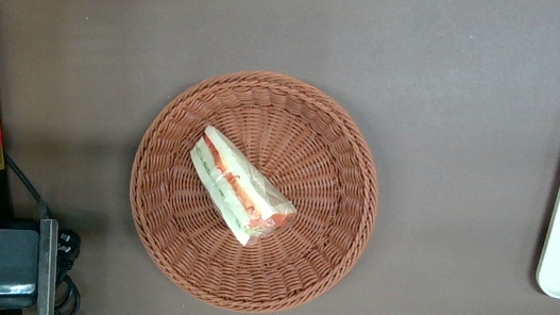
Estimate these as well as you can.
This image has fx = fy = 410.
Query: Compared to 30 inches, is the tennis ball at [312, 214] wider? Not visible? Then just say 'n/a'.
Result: n/a
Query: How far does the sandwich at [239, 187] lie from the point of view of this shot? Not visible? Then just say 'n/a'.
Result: 17.1 inches
